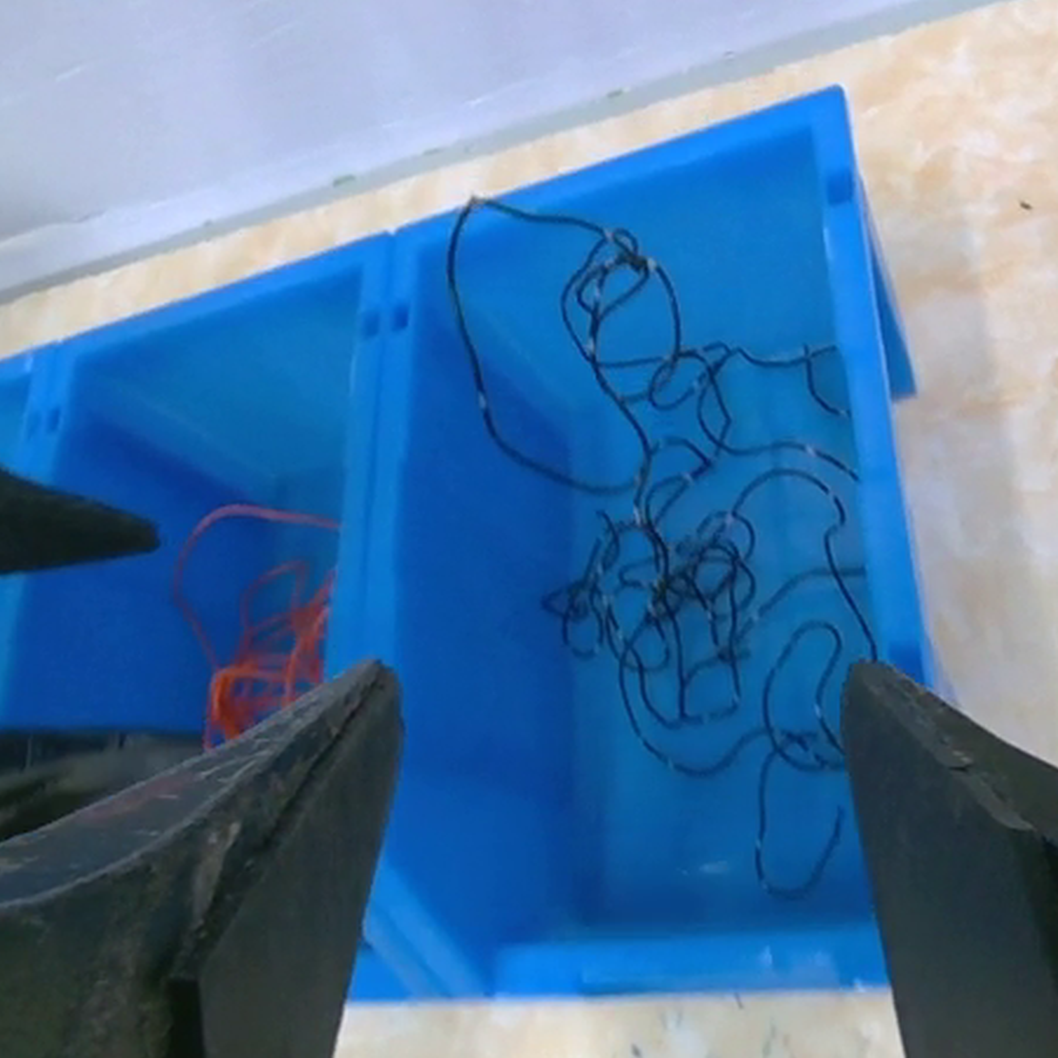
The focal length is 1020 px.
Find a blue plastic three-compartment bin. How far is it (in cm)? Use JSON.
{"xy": [282, 392], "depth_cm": 40.2}
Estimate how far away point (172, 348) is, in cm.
37.4
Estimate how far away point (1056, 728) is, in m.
0.312
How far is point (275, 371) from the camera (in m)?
0.389
